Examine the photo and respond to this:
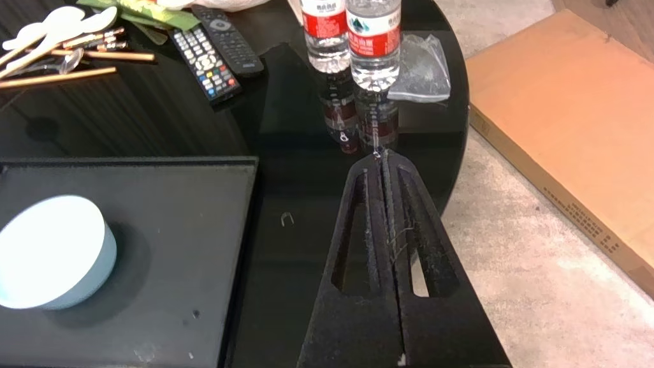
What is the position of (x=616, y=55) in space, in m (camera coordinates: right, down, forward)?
(0.735, -0.326, 1.007)

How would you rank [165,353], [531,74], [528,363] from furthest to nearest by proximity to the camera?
[531,74] → [528,363] → [165,353]

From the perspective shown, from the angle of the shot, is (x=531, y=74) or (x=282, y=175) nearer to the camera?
(x=282, y=175)

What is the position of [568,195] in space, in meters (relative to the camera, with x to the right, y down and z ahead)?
(0.518, 0.025, 0.858)

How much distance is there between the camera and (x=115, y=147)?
0.56 m

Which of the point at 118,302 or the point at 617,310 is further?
the point at 617,310

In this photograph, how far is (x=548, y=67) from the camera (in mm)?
1028

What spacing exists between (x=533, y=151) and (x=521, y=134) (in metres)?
0.06

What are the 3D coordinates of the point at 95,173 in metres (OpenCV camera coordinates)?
(-0.284, -0.012, 0.522)

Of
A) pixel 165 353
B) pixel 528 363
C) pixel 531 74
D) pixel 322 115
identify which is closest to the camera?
pixel 165 353

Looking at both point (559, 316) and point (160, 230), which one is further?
point (559, 316)

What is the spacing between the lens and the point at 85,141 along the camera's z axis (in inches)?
22.59

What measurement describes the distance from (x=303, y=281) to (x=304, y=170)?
0.14 m

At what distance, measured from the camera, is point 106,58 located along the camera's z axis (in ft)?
2.20

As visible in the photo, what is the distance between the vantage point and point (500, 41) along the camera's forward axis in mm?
1111

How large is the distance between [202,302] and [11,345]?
183mm

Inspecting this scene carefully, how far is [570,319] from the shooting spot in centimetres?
77.9

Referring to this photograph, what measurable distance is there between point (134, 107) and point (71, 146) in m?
0.10

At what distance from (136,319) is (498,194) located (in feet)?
2.66

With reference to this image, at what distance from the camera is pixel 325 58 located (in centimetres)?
56.3

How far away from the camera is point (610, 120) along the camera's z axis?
917mm

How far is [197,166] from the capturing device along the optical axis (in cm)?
51.1

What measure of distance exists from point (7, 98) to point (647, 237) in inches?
45.03
